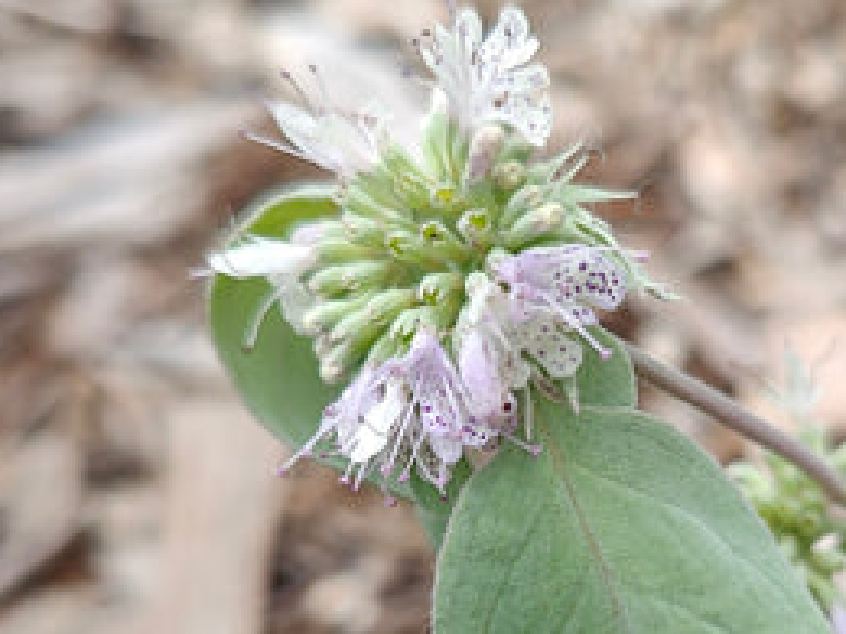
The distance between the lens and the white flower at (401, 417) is 16.0 cm.
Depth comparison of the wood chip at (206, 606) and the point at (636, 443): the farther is the wood chip at (206, 606).
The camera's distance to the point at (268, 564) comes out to 31.2 cm.
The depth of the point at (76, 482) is 32.6 cm.
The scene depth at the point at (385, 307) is 16.3 cm.
